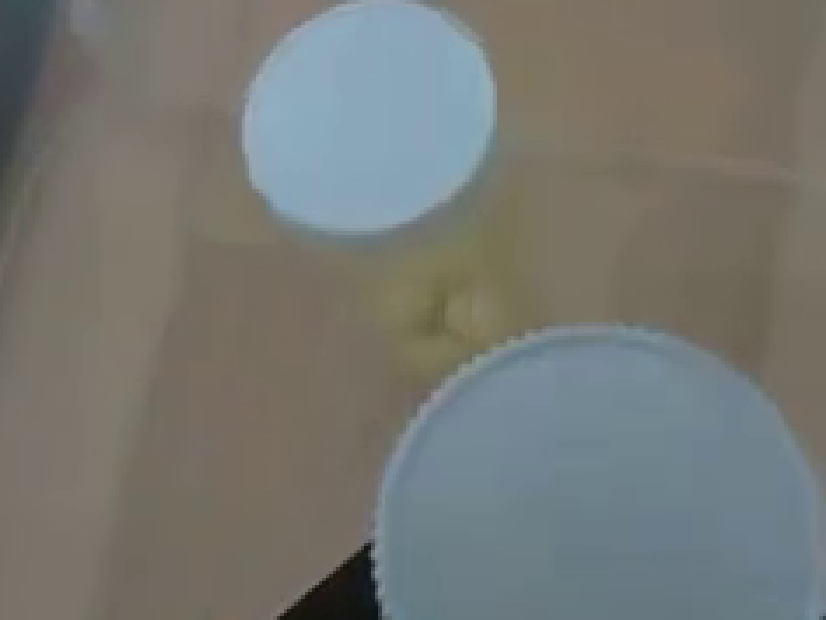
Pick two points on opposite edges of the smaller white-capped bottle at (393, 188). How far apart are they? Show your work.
Actual size ≈ 2.2 cm
Endpoints: (268, 205), (490, 176)
Apparent size = √((490 − 268)² + (205 − 176)²) = 224 px
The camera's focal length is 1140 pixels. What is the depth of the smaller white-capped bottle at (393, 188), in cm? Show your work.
Depth = focal length × actual size ÷ apparent size = 1140 × 2.2 ÷ 224 = 11.2 cm
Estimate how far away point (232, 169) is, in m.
0.18
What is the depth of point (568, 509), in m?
0.07
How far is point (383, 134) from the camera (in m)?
0.11
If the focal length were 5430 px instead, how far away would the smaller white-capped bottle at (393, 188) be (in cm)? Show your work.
Depth = focal length × actual size ÷ apparent size = 5430 × 2.2 ÷ 224 = 53.3 cm
